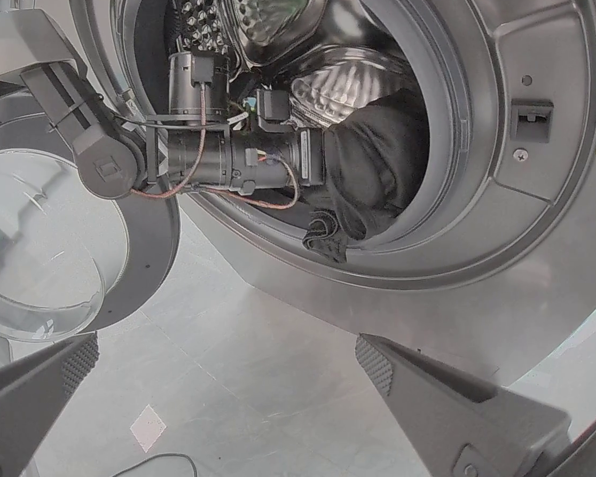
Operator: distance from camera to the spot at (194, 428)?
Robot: ~0.507 m.
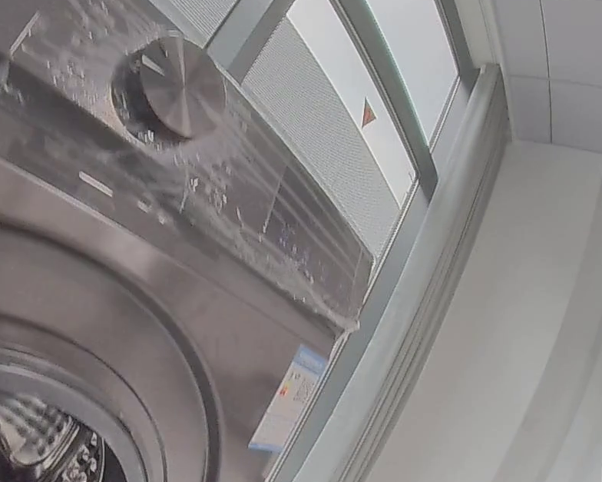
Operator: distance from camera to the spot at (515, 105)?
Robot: ~2.569 m.
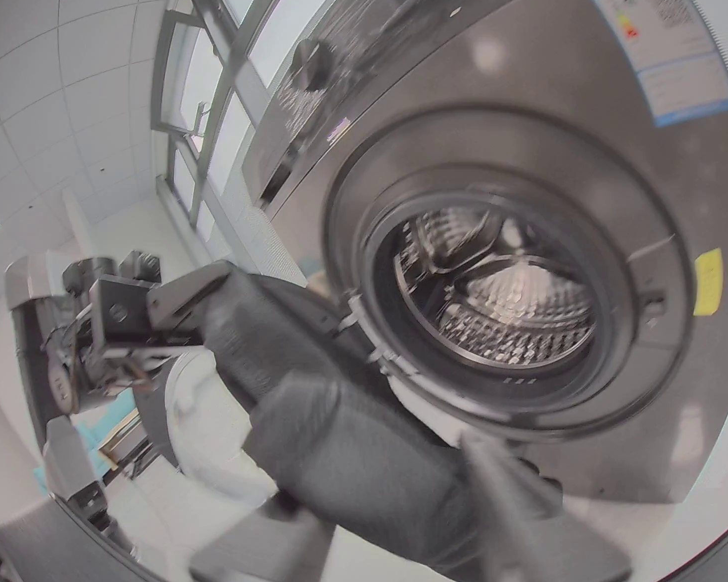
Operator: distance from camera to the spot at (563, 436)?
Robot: ~0.259 m.
